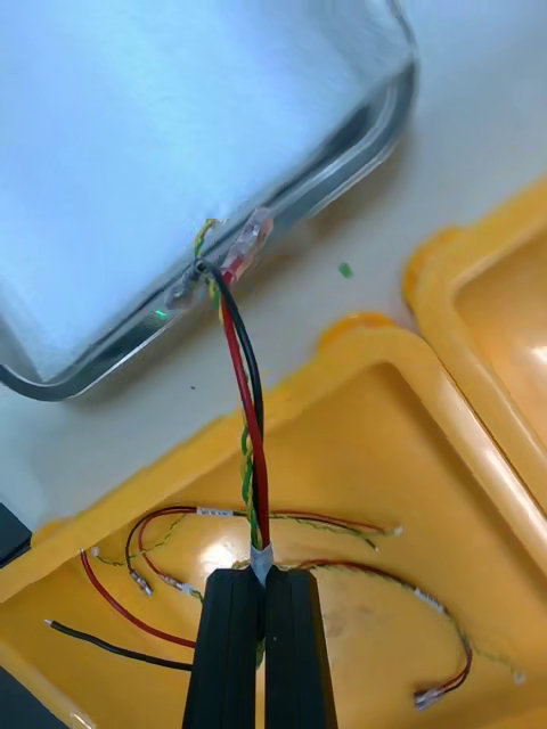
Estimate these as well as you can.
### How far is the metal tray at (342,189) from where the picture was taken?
19.5 centimeters

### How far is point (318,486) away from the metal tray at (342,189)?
17.1 centimeters

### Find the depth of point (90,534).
22.6 centimeters

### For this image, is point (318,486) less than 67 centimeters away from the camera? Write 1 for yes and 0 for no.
1

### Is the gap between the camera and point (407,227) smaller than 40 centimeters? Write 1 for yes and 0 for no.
1

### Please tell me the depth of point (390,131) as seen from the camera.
18.5 centimeters

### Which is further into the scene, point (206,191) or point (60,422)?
point (60,422)

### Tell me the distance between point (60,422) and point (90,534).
8.8 centimeters

